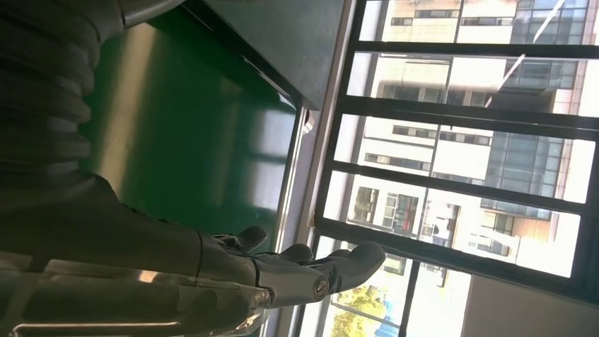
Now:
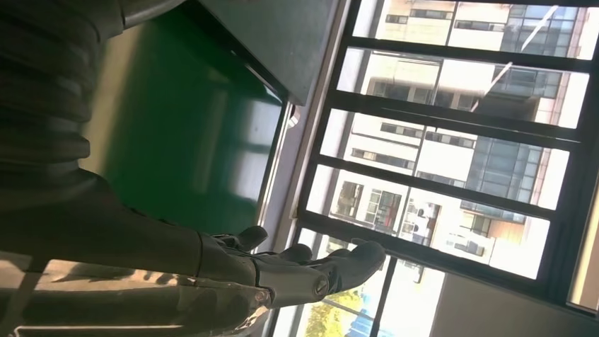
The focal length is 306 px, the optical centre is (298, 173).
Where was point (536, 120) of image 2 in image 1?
[554, 111]
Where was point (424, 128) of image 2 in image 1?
[438, 128]
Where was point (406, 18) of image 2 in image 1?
[411, 20]
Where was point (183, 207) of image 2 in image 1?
[203, 219]
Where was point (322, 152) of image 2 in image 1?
[335, 158]
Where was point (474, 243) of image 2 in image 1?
[498, 243]
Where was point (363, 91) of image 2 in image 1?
[372, 95]
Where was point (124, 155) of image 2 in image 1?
[142, 169]
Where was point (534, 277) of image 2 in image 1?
[568, 275]
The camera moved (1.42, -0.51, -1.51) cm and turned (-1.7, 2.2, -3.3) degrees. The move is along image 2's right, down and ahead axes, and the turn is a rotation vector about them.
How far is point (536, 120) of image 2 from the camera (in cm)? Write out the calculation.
Match in image 1: (554, 111)
Lens distortion: small
With the camera's turn undone = (554, 111) rotated by (1.7, -2.2, 3.3) degrees = (539, 118)
Parallax in x = 539 − 536 = 3 px, too small to triangulate
Estimated depth ≈ 233.5 cm
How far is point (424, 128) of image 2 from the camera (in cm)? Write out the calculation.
Match in image 1: (438, 128)
Lens distortion: small
With the camera's turn undone = (438, 128) rotated by (1.7, -2.2, 3.3) degrees = (427, 127)
Parallax in x = 427 − 424 = 3 px, too small to triangulate
Estimated depth ≈ 263.6 cm
